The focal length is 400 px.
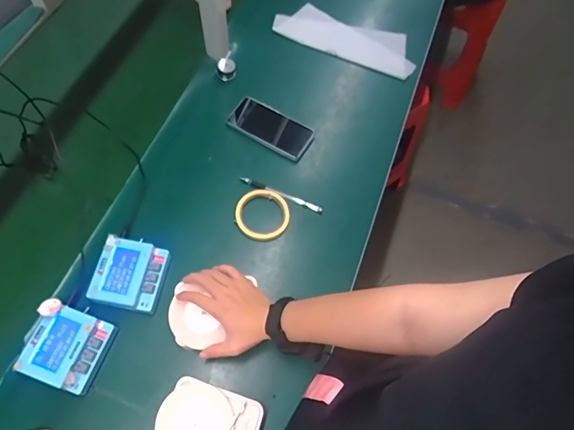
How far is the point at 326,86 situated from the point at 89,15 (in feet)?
2.066

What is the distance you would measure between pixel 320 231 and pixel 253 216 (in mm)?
124

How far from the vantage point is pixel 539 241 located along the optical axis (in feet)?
5.183

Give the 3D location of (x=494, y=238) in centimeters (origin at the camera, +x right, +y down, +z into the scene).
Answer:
(79.6, 8.9, 159.0)

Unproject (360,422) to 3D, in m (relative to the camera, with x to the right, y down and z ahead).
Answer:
(0.056, 0.159, 0.310)

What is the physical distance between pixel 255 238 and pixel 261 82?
0.347 metres

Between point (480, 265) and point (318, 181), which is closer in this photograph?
point (318, 181)

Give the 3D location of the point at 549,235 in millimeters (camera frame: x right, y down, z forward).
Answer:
(992, 79, 1574)

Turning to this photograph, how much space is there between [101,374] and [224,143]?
0.448 meters

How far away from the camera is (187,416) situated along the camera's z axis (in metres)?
0.529

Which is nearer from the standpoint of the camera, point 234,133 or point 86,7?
point 234,133

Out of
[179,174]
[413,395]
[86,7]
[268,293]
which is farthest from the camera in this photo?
[86,7]

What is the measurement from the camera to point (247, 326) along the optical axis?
556 millimetres

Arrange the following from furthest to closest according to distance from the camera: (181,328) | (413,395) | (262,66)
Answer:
(262,66), (181,328), (413,395)

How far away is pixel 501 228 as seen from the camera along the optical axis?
159.2cm

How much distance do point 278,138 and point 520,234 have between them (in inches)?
48.33

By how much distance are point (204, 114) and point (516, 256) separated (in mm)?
1358

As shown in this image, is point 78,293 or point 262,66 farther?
point 262,66

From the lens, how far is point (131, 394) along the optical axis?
57.4 cm

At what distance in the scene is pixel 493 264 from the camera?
1.594 meters

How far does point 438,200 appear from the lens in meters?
1.582

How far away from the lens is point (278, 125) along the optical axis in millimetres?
803

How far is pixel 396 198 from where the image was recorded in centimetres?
157.3
